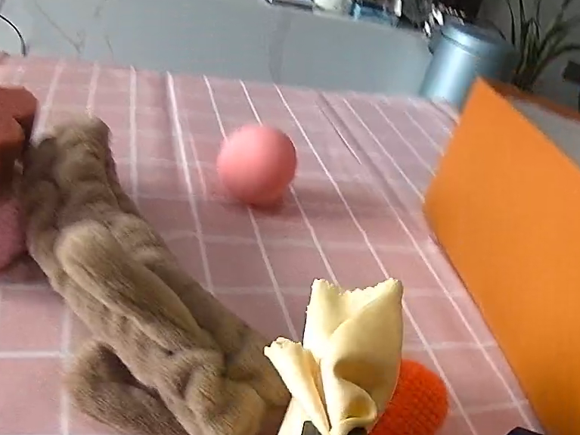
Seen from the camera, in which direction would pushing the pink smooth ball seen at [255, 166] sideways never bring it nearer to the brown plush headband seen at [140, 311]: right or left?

right

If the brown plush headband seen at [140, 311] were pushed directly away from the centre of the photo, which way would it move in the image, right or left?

left

